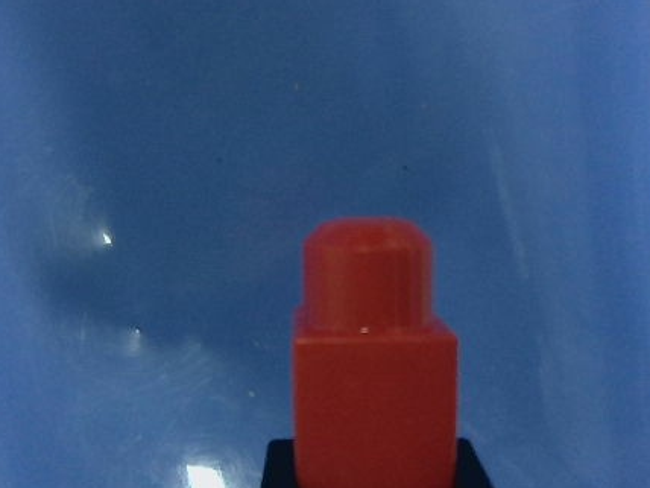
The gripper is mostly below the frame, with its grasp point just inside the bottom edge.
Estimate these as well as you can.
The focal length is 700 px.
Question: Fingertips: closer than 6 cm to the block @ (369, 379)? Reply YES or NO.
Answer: YES

